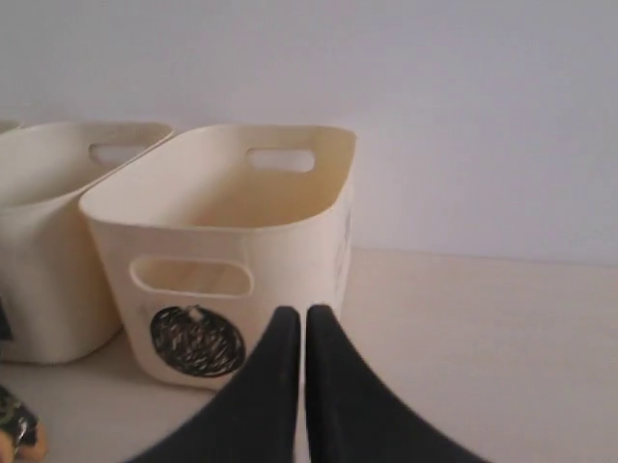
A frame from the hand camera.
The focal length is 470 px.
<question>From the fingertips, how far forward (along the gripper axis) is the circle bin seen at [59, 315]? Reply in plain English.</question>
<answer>The along-axis distance from the fingertips to the circle bin seen at [59, 315] works out to 20.7 centimetres.</answer>
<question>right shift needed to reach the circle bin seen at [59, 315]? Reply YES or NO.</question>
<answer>NO.</answer>
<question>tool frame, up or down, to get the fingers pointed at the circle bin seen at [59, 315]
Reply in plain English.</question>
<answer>In the end effector's frame, the vertical direction toward the circle bin seen at [59, 315] is down.</answer>
